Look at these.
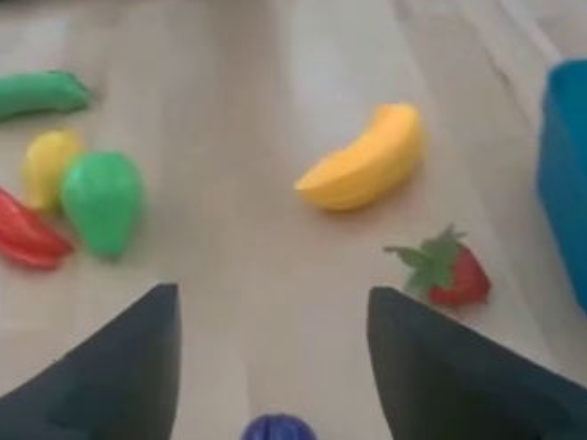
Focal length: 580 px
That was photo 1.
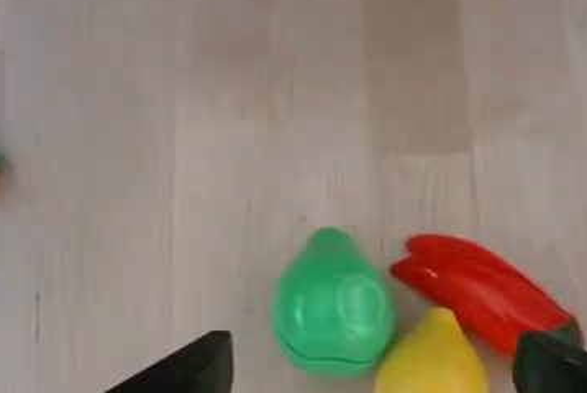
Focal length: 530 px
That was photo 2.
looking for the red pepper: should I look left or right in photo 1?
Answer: left
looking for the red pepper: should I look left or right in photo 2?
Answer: right
